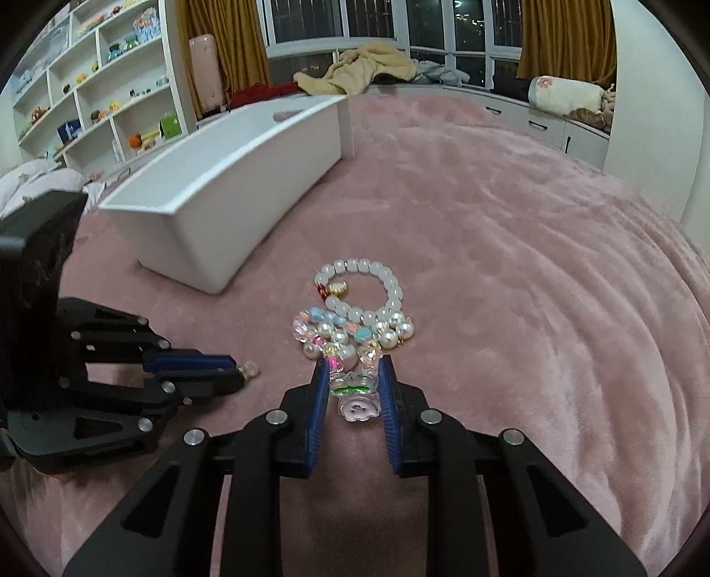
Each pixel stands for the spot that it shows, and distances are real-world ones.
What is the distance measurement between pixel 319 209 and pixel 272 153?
8.2 centimetres

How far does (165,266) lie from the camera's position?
0.715ft

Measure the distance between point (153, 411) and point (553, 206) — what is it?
40.8 cm

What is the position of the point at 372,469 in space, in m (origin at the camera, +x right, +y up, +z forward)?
(0.008, -0.082, 0.108)

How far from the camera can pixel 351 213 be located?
0.27 meters

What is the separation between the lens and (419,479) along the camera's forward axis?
101 millimetres

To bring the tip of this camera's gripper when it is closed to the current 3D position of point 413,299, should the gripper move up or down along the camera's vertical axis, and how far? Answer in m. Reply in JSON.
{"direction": "up", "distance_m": 0.033}

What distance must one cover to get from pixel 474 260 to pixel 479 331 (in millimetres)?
73

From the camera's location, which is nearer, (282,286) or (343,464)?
(343,464)

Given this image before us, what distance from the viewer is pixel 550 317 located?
0.507 ft

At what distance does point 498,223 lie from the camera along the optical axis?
0.24 meters

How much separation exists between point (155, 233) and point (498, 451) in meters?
0.25

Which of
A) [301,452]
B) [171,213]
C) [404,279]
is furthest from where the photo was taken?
[404,279]

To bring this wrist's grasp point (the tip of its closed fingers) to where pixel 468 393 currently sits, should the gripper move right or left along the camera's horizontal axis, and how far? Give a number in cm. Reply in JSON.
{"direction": "right", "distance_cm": 5.8}

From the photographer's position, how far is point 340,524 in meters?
0.09

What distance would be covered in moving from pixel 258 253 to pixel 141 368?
151mm

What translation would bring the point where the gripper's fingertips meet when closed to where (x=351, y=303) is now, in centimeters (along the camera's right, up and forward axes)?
(-0.4, 3.0, 6.5)

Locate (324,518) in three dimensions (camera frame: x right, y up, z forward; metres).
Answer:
(-0.014, -0.101, 0.092)

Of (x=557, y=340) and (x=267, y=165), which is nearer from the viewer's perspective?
(x=557, y=340)

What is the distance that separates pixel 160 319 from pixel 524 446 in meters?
0.26

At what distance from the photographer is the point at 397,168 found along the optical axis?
13.19 inches

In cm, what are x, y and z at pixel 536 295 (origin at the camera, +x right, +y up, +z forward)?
(13.4, -0.1, 17.0)

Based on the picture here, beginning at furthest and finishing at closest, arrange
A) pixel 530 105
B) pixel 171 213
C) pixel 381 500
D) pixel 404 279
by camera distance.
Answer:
1. pixel 530 105
2. pixel 404 279
3. pixel 171 213
4. pixel 381 500

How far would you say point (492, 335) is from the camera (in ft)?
0.50

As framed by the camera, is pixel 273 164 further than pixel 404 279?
Yes

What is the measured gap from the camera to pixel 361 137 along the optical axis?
42.0 centimetres

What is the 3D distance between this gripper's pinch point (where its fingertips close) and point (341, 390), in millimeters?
14
